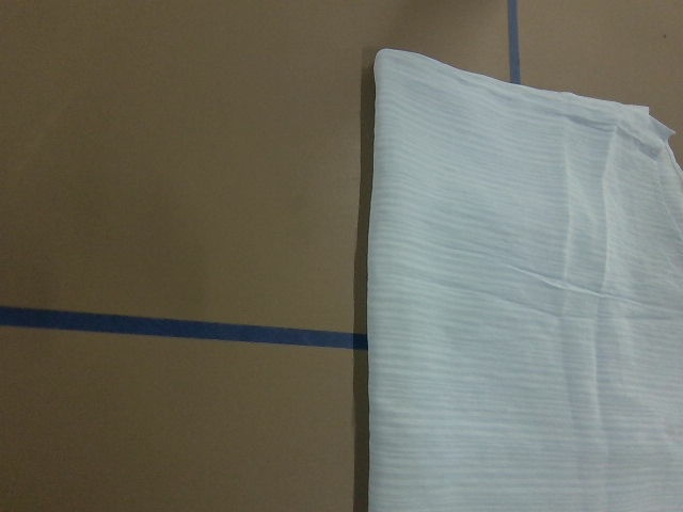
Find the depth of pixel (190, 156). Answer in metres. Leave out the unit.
0.300
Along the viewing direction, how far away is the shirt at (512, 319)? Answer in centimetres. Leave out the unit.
35.2
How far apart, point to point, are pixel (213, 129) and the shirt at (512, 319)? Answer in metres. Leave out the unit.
0.239
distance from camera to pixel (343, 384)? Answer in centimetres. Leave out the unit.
30.2
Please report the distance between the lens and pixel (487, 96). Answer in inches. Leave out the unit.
15.4
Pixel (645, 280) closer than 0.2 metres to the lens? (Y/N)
N
